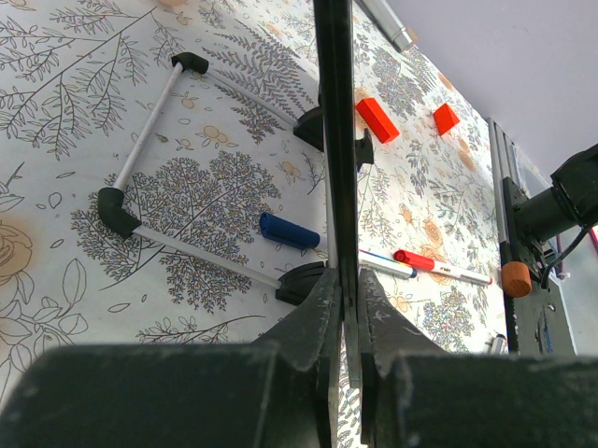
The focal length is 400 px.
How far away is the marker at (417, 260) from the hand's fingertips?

19.9 centimeters

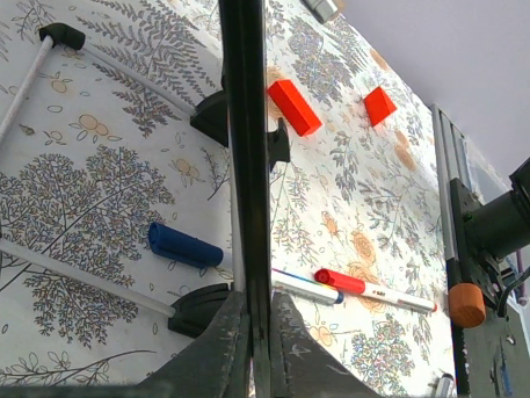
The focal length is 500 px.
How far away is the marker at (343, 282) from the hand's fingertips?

20.0 centimeters

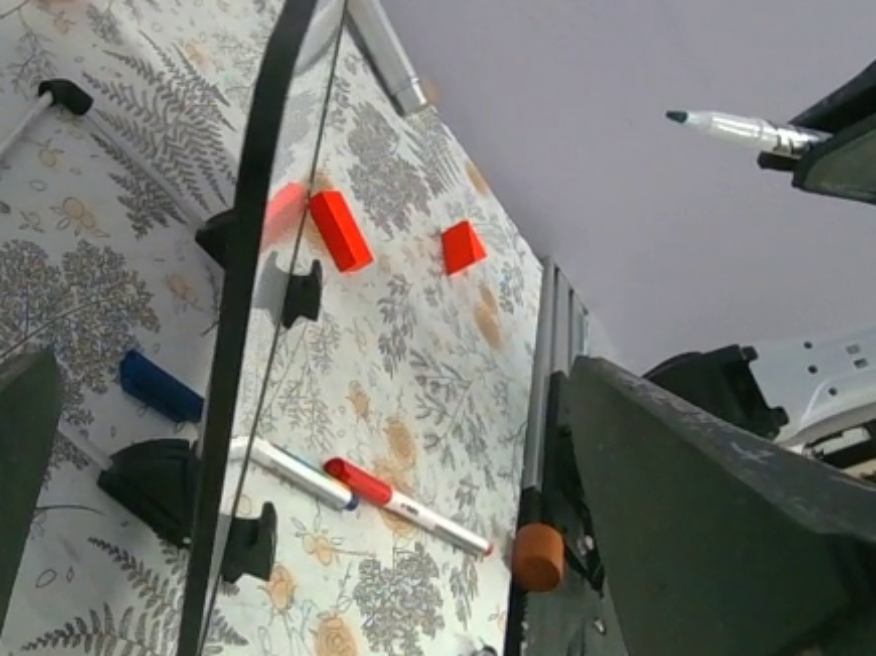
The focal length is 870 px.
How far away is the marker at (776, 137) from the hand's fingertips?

21.1 centimeters

